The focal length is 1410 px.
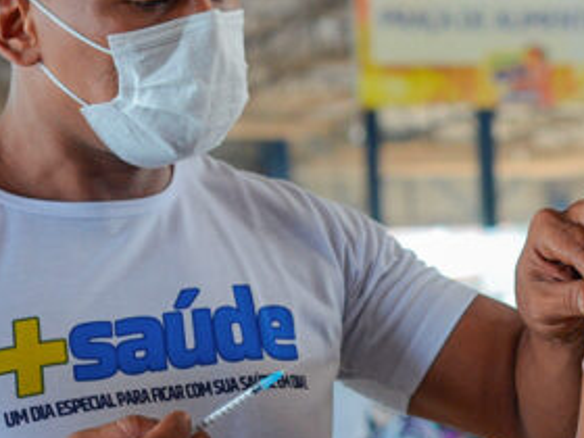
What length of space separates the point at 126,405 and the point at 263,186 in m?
0.36

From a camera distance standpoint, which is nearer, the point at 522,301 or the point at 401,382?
the point at 522,301

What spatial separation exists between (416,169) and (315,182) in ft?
15.4

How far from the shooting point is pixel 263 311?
1.47 meters

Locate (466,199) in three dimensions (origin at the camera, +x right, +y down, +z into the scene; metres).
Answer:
(4.02, -0.46, 32.42)

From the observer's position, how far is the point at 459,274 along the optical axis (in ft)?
26.8

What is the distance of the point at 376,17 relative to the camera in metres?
8.51

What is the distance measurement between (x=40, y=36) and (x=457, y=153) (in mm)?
17679

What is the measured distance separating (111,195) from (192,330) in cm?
18

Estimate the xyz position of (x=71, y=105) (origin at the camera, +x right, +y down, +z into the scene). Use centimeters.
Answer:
(-23, -12, 150)

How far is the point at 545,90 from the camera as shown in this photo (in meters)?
8.76

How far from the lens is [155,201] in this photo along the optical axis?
4.92 ft

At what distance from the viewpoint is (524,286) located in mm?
1346

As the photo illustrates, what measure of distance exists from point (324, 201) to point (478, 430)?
0.33 meters

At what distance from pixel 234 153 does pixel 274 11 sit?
656 cm

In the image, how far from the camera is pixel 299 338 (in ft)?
4.90

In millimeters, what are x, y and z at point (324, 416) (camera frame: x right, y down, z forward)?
(35, 211, 1515)

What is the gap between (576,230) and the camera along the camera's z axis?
3.97ft

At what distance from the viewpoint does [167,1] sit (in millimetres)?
1491

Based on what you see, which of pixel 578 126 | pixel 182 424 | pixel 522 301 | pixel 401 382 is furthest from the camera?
pixel 578 126

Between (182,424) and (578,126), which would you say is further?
(578,126)

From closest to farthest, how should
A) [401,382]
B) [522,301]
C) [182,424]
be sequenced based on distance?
[182,424] < [522,301] < [401,382]
